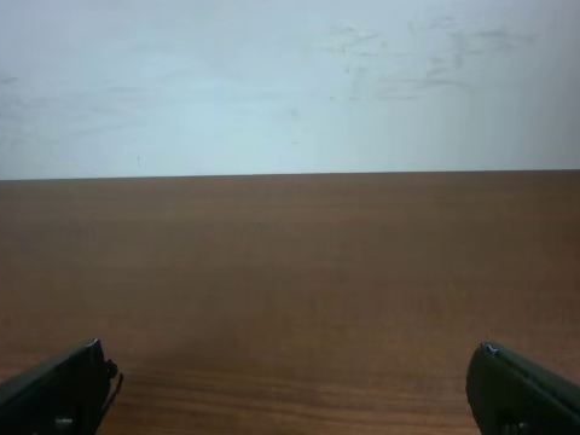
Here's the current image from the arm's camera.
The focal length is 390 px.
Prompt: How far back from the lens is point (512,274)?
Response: 38.4 cm.

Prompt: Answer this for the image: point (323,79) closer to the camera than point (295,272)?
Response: No.

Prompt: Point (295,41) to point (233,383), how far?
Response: 44.7 cm.

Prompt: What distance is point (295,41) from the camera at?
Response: 54.3 cm.

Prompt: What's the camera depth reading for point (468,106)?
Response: 55.3 cm.

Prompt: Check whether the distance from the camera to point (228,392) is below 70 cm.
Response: Yes.

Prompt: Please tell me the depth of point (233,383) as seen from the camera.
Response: 29.9 cm.

